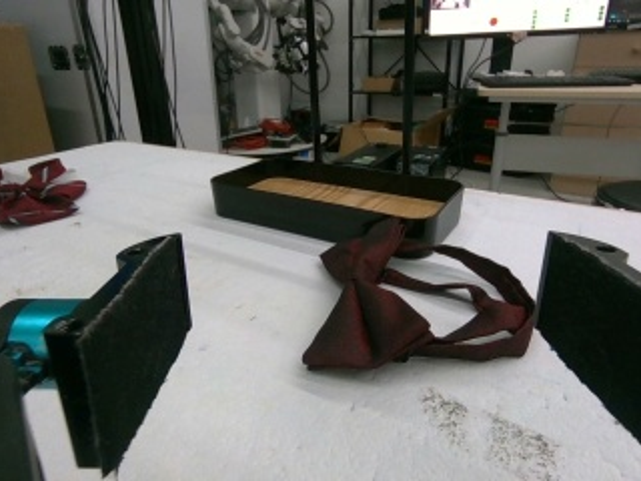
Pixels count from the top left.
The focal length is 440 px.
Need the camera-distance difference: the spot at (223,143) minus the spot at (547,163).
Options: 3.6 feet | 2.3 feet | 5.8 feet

3.6 feet

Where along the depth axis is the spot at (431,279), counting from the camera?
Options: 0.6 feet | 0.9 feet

0.9 feet

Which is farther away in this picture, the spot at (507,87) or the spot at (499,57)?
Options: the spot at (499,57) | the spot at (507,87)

the spot at (499,57)

